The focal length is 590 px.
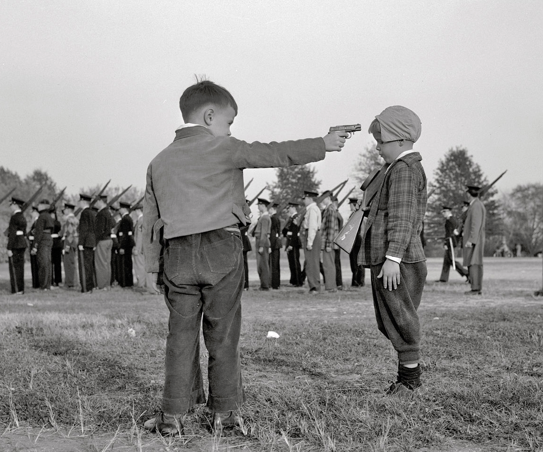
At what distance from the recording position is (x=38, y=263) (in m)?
15.1

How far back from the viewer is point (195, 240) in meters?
3.29

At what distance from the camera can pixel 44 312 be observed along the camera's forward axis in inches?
359

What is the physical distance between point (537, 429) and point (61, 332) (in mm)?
5201

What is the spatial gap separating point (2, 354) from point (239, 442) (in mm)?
3318

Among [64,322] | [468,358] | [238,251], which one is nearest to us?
[238,251]

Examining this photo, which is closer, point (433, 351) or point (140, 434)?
point (140, 434)

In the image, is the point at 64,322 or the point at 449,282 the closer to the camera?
the point at 64,322

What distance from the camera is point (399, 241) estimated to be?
3670 mm

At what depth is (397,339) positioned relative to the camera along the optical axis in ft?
12.6

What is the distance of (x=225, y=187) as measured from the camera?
3340 millimetres

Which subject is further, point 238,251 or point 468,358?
point 468,358

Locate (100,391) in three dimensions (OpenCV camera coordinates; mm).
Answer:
(-1203, 1169, 4133)

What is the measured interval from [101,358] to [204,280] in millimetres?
2514

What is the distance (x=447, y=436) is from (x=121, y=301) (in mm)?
9575

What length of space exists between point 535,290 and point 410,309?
9911mm

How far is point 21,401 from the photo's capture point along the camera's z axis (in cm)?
376

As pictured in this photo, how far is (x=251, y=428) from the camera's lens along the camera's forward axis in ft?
10.4

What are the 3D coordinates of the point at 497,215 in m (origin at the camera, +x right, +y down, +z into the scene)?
(25.92, -1.16, 67.31)

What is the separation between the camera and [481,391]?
149 inches

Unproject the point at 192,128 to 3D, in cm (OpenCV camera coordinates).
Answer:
(-46, -57, 342)

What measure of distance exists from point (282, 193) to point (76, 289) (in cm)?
4587

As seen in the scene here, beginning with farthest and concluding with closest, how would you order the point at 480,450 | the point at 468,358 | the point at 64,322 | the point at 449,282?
the point at 449,282 > the point at 64,322 > the point at 468,358 > the point at 480,450
